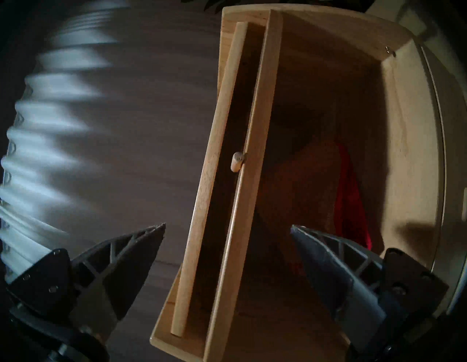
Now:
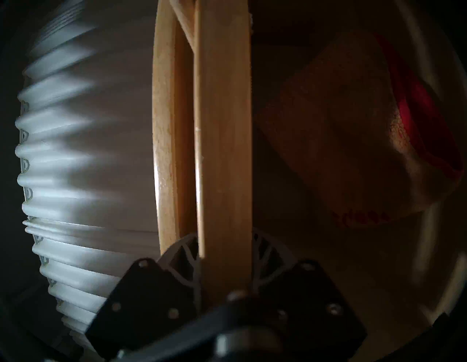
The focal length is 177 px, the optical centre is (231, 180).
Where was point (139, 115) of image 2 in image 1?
[138, 138]
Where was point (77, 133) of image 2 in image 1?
[73, 137]
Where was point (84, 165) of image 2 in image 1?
[71, 169]
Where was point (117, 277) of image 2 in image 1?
hidden
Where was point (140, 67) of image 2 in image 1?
[151, 96]
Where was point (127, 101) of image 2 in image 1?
[131, 122]
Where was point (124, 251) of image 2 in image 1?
hidden
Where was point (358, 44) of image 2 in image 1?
[329, 153]
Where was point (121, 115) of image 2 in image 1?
[121, 134]
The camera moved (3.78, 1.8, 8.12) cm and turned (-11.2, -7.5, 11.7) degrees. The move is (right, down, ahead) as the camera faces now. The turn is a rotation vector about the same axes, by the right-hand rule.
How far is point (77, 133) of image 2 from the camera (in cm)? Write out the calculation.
Same point in image 1: (73, 137)
Lens distortion: too large to triangulate
Estimated depth ≈ 98.4 cm
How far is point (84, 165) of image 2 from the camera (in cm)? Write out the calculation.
Same point in image 1: (71, 169)
Lens distortion: too large to triangulate
Estimated depth ≈ 100.7 cm
